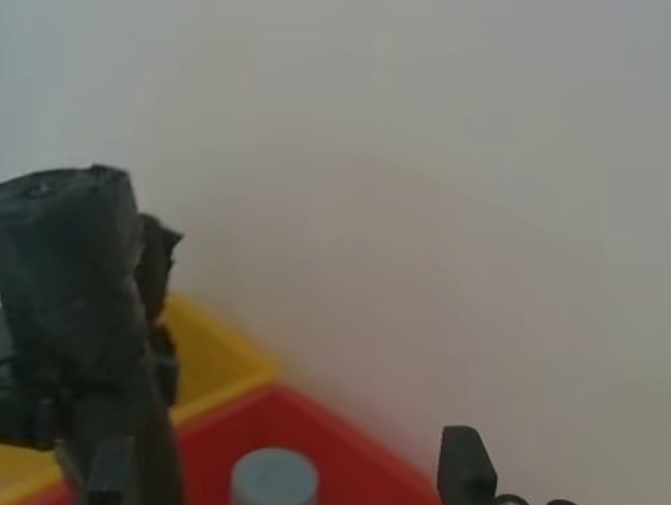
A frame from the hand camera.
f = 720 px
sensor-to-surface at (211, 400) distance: 19 inches
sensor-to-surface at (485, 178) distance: 16 inches
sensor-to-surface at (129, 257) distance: 9 inches
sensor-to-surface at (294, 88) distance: 19 inches
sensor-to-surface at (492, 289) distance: 17 inches
